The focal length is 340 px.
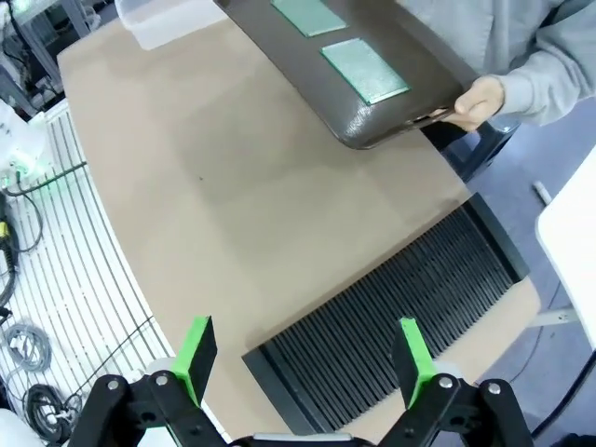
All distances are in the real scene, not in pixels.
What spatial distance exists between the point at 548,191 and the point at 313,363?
185.8 cm

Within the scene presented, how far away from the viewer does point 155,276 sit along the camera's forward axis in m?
0.517

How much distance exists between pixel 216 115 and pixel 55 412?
742 millimetres

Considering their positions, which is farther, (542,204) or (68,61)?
(542,204)

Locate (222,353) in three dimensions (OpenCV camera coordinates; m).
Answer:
(-0.116, 0.189, 0.487)

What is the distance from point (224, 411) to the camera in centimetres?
46.0

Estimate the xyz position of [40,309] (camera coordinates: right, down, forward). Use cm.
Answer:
(-61.0, 18.5, 61.1)

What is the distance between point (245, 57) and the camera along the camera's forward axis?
65.3 centimetres

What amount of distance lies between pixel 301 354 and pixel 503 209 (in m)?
1.507

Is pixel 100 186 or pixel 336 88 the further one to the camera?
pixel 100 186

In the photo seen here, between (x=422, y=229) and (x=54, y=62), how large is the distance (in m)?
2.096

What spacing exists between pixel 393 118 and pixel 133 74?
0.583m

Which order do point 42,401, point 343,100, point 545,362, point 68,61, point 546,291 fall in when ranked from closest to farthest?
1. point 343,100
2. point 42,401
3. point 68,61
4. point 545,362
5. point 546,291

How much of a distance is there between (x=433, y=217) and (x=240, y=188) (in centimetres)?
34.6

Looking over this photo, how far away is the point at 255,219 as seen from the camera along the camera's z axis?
1.807 feet

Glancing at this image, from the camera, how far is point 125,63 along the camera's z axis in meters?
0.644

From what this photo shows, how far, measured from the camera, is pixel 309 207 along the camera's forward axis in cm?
56.1

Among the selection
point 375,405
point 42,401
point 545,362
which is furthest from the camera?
point 545,362

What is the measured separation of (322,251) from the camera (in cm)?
54.0

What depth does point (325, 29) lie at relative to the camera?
454 millimetres

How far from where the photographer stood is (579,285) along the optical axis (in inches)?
20.97

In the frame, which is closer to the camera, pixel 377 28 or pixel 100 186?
pixel 377 28

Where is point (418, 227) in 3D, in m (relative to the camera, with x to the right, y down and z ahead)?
(0.214, -0.007, 0.560)
